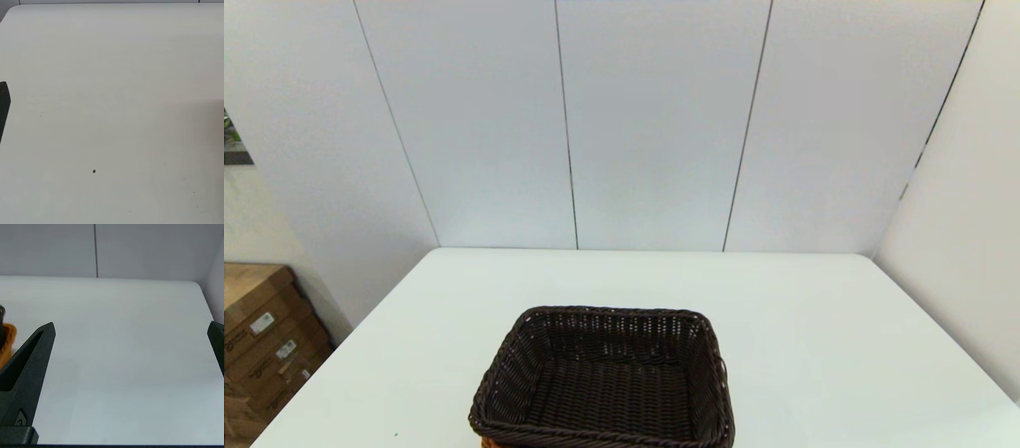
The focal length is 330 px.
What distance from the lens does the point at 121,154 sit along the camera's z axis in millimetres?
386

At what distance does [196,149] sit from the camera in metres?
0.390

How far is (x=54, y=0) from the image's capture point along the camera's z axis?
714 millimetres

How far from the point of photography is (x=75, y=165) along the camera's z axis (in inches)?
14.75

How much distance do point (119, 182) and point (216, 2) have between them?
523mm

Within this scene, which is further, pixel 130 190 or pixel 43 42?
pixel 43 42

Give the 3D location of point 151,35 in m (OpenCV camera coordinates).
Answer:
(0.072, -0.140, 0.602)

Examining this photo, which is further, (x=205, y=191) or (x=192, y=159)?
(x=192, y=159)

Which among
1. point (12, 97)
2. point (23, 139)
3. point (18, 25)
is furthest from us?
point (18, 25)

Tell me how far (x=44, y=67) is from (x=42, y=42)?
8.3 centimetres

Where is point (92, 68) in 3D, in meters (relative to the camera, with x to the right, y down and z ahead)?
(-0.032, -0.069, 0.522)

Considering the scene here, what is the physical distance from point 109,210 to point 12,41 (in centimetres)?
38.9

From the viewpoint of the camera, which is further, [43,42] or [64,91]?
[43,42]

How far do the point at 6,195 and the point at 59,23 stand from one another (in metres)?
0.401

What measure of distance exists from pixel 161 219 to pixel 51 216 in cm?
10.8

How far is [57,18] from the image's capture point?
66.3cm

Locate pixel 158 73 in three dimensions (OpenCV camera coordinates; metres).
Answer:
(0.072, -0.061, 0.512)

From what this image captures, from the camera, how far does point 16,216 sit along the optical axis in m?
0.327

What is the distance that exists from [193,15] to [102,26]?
19.0cm

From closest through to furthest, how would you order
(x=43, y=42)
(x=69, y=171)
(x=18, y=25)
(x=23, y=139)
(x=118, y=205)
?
1. (x=118, y=205)
2. (x=69, y=171)
3. (x=23, y=139)
4. (x=43, y=42)
5. (x=18, y=25)

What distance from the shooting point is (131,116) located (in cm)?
43.6

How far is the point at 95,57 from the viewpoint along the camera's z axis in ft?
1.790

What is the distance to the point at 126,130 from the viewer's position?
1.363 ft
